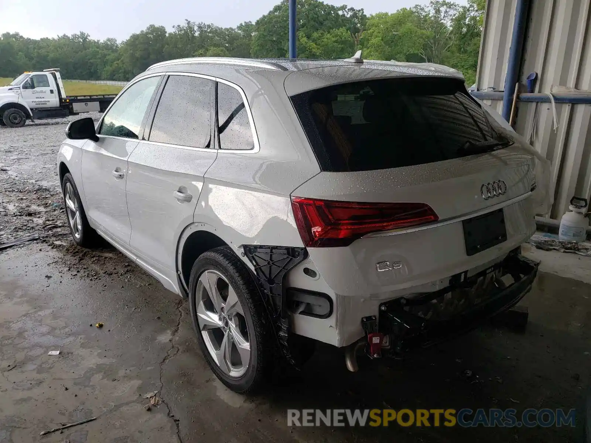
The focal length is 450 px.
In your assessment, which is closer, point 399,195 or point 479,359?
point 399,195

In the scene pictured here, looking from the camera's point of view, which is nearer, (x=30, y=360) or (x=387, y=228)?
(x=387, y=228)

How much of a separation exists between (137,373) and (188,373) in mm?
301

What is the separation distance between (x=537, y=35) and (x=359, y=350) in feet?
15.5

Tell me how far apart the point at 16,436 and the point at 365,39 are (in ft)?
80.3

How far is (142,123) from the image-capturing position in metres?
3.13

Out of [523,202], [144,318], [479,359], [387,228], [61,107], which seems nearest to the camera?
[387,228]

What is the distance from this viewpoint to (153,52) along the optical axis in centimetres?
2103

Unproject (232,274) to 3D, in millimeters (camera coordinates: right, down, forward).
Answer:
(-304, 255, 2191)

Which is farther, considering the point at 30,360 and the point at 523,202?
the point at 30,360

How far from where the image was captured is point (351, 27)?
22531 millimetres

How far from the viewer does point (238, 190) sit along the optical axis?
215cm

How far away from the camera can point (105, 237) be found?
3951 millimetres

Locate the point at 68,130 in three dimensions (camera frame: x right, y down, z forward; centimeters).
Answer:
(-184, -73, 365)

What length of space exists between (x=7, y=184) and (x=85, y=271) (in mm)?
5030

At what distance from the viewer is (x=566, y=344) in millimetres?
2912

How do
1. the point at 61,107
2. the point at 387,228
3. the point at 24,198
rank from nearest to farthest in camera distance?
the point at 387,228 < the point at 24,198 < the point at 61,107

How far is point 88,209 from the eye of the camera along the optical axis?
4.09 meters

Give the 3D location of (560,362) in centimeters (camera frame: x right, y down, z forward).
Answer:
(160, 85, 273)

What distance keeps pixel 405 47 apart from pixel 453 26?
10.2ft

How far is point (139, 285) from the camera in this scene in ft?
12.8

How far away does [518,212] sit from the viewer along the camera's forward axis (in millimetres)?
2277

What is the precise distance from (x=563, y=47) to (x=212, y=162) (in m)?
4.46
